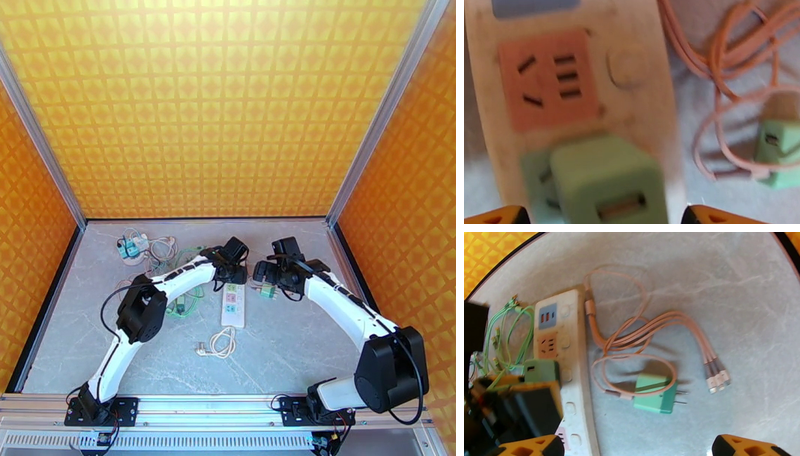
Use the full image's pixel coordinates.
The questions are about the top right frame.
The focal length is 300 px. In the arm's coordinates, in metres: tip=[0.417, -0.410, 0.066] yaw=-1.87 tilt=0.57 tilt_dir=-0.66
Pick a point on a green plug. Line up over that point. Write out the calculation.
Green plug: at (607, 180)
Where the gripper would land: (606, 213)
Error right in the image ≈ -0.006 m
Error up in the image ≈ 0.021 m
Image right, in the arm's axes = (cos(yaw), sin(yaw)) = (cos(-1.87), sin(-1.87)) = (-0.295, -0.956)
Image up, in the arm's axes = (-sin(yaw), cos(yaw)) = (0.956, -0.295)
Move = error right · image right + error up · image up = -0.006 · (-0.295, -0.956) + 0.021 · (0.956, -0.295) = (0.022, 0.000) m
Target = tip + move = (0.417, -0.410) + (0.022, 0.000) = (0.439, -0.410) m
Length of the move = √(0.022² + 0.000²) = 0.022 m
Lined up already (within 0.02 m)? 0.022 ≥ 0.02, so no
